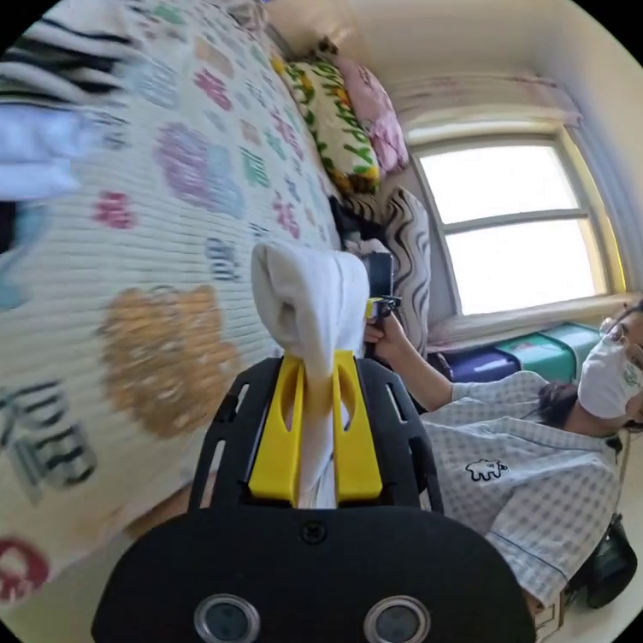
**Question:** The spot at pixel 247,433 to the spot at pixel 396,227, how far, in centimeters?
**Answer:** 121.5

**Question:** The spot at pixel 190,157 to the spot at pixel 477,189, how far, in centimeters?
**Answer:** 196.0

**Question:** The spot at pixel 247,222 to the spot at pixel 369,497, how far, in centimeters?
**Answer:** 40.5

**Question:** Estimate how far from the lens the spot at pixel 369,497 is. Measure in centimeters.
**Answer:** 5.6

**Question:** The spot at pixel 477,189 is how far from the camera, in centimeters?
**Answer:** 145.1

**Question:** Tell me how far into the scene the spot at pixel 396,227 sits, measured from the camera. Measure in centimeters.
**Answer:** 111.0

